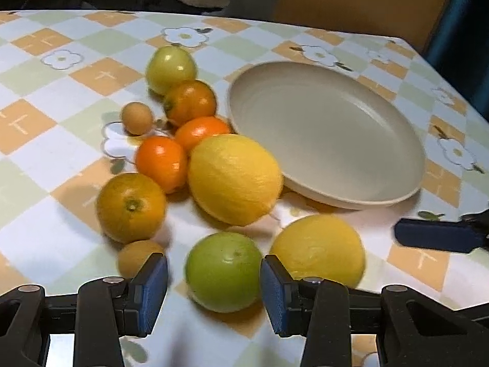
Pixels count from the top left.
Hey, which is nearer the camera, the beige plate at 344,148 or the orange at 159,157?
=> the orange
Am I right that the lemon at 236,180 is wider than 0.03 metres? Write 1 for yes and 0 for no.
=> 1
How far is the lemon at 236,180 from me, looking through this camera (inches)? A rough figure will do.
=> 9 inches
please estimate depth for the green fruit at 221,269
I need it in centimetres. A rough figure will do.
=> 19 centimetres
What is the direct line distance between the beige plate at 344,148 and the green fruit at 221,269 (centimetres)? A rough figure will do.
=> 20 centimetres
